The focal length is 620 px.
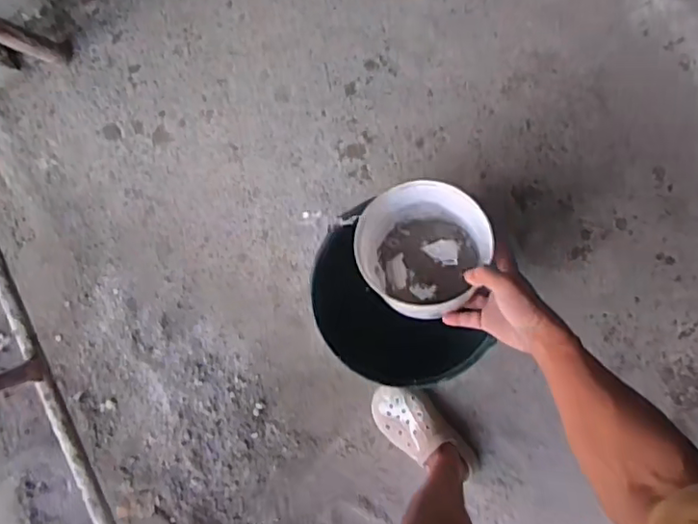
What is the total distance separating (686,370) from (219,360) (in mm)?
964

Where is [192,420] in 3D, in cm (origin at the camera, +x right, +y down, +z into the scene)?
(-33.2, 33.5, 131.1)

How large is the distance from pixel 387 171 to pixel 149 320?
0.60 metres

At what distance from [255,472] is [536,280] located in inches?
28.52

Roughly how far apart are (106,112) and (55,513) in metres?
0.87

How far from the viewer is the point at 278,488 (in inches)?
53.08

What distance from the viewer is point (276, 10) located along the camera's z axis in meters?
1.28

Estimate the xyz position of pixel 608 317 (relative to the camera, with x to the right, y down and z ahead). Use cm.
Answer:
(52.9, 11.3, 128.6)

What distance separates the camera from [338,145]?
1293 mm

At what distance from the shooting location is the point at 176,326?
133.5 cm

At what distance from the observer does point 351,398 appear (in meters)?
1.31

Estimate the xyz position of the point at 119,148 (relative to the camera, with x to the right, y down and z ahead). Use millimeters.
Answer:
(-490, -242, 1321)

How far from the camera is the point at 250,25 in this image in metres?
1.28

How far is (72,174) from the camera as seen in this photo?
4.329 feet

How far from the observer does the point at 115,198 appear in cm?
132.4

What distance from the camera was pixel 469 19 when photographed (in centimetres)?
124.4

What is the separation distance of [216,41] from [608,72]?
0.80 meters

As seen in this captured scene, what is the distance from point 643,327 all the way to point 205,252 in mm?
921
